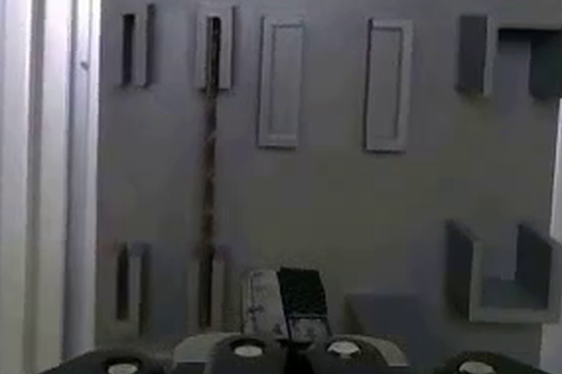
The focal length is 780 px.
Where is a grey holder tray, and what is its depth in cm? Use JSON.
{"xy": [385, 117], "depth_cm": 34.3}
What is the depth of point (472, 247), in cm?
32.2
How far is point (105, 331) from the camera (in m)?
0.356
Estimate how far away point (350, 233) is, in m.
0.354
